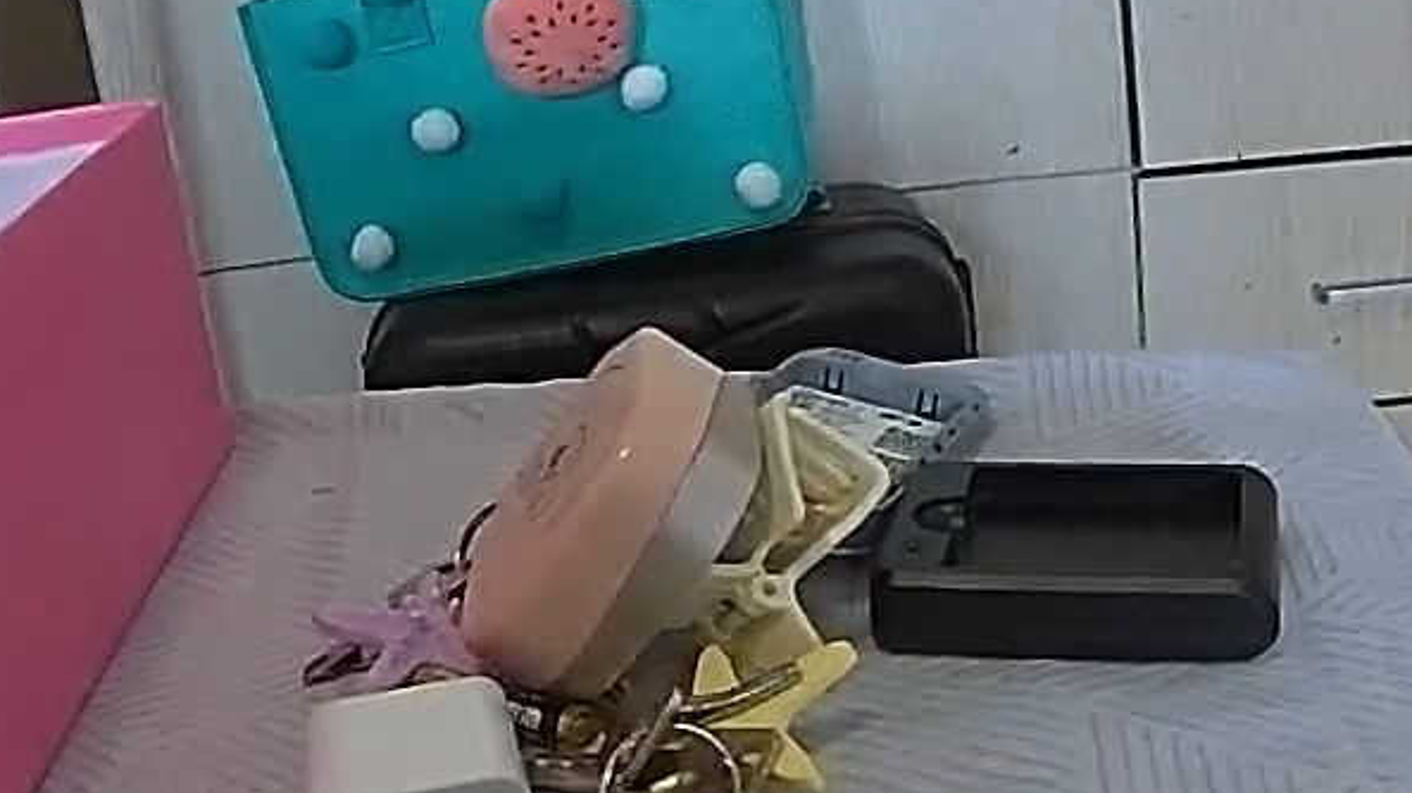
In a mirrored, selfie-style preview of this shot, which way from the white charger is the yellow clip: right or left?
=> left
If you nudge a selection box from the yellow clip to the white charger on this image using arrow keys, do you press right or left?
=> left
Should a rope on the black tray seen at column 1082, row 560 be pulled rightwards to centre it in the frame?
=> no
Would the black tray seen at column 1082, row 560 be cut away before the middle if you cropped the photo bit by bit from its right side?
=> yes
